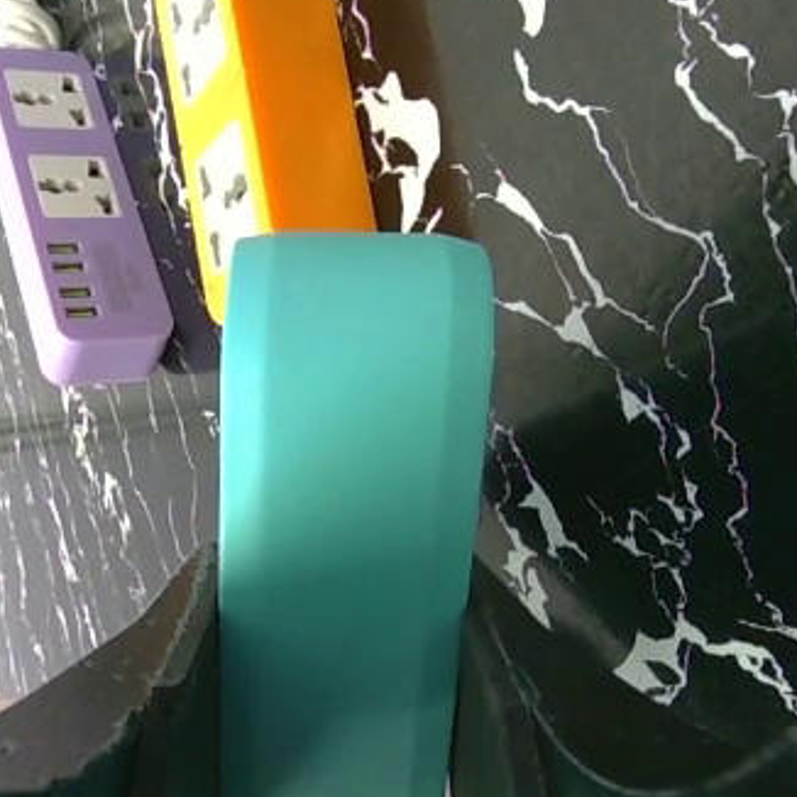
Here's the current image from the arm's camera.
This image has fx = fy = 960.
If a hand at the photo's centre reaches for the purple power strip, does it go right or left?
Left
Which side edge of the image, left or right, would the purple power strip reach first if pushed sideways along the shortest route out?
Left
